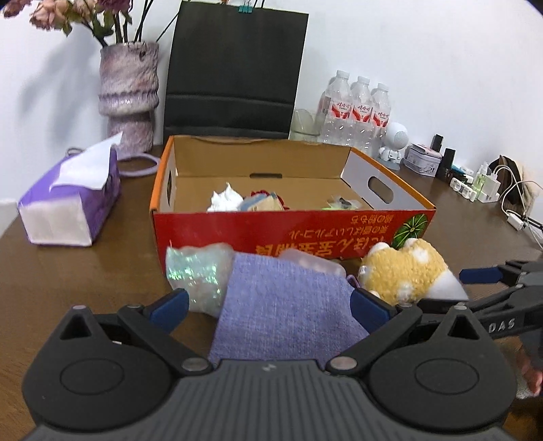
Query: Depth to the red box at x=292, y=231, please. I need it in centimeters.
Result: 22.4 cm
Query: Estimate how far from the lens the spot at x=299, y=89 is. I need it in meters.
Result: 0.552 m
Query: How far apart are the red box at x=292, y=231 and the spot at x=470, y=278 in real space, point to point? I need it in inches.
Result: 8.7 in
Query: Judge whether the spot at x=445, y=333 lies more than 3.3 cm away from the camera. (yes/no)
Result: yes
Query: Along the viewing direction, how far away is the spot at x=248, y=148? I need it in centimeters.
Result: 39.8 cm
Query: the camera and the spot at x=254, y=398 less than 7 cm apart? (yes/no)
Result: yes
